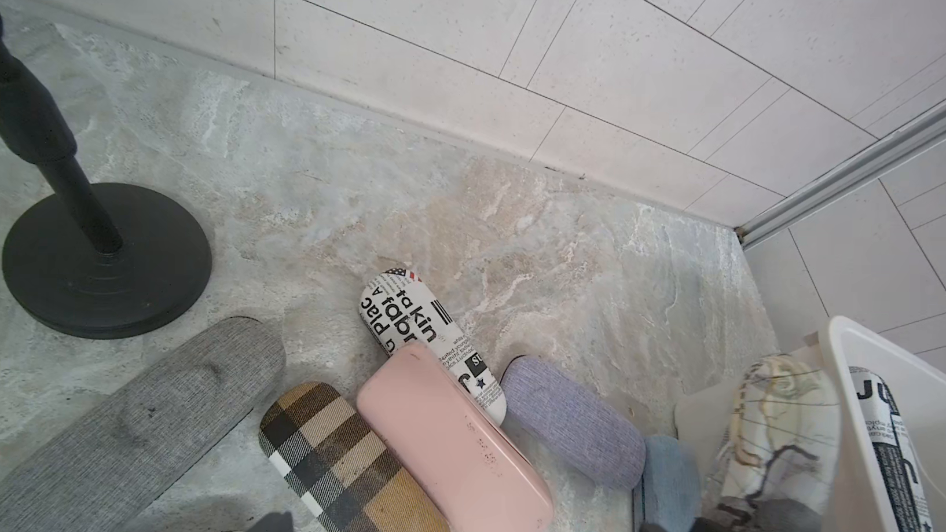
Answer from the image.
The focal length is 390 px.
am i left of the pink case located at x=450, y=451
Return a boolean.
False
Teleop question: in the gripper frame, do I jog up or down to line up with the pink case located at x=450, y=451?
Down
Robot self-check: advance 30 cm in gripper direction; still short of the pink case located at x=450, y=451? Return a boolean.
False
